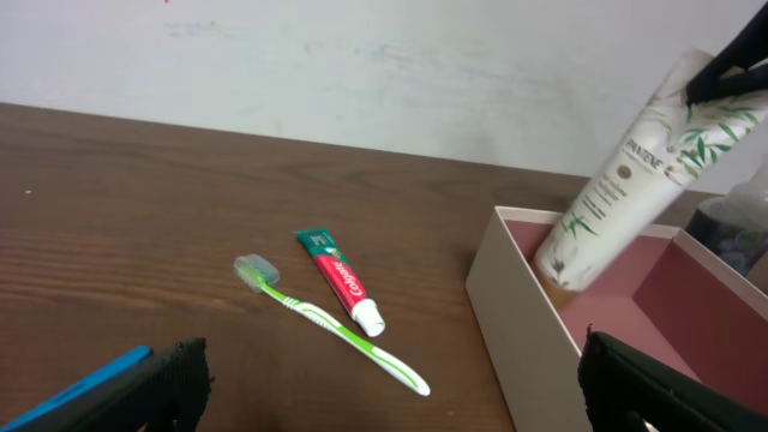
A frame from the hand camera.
If the toothpaste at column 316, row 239 were shoved straight away from the tube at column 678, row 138, which way would it slide in the camera's view, right or left?
a) right
b) left
b
If you ran a tape measure from the lens to each object, which of the tube or the toothpaste would give the larger reading?
a) the tube
b) the toothpaste
b
Measuring in pixels up from the bottom edge of the photo, is the toothpaste at a greater height than the tube?
a) no
b) yes
a
After a 90-degree counterclockwise rotation of the image, is the tube positioned above or below the toothpaste?
a) below
b) above
b
If the lens is focused on the tube, should I tell the photographer to turn the focus farther or nearer to sharpen the toothpaste?
a) farther
b) nearer
a
